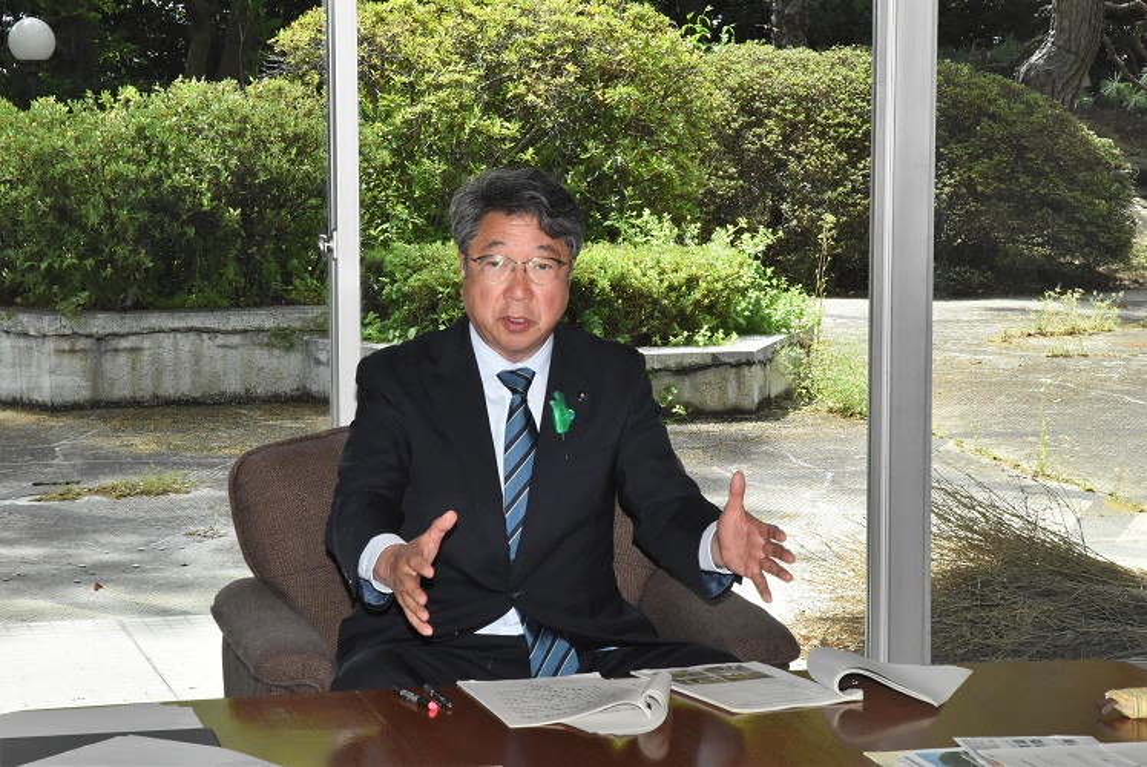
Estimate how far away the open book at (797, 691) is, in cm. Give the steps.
Endpoints: (671, 685), (970, 674)
True size: about 42.4 cm
Apparent size = sqrt((970 - 671)^2 + (685 - 674)^2) = 299 px
Focal length: about 3440 px
Distance = focal length * true size / apparent size = 3440 * 42.4 / 299 = 487.8 cm
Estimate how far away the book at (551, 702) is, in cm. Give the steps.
Endpoints: (463, 691), (671, 681)
True size: about 28.8 cm
Apparent size = sqrt((671 - 463)^2 + (691 - 681)^2) = 208 px
Distance = focal length * true size / apparent size = 3440 * 28.8 / 208 = 476.3 cm
